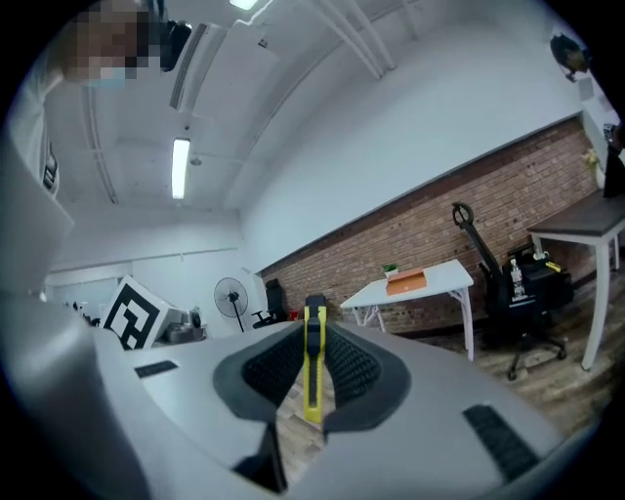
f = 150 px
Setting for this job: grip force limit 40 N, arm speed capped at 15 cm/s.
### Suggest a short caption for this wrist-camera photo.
Gripper holding a yellow utility knife

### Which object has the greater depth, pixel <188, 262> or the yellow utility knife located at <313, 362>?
pixel <188, 262>

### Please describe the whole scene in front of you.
Your gripper is holding a yellow and black utility knife in a room with a wood-look floor and a wall that is brick below and white above. In the background are a white table with an orange object on it, a standing fan, office chairs and a desk. A person is partly visible at the upper left, and a white cube with a black and white marker is on the left.

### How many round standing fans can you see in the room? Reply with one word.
One

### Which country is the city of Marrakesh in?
Marrakesh is in Morocco.

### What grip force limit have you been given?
40 N

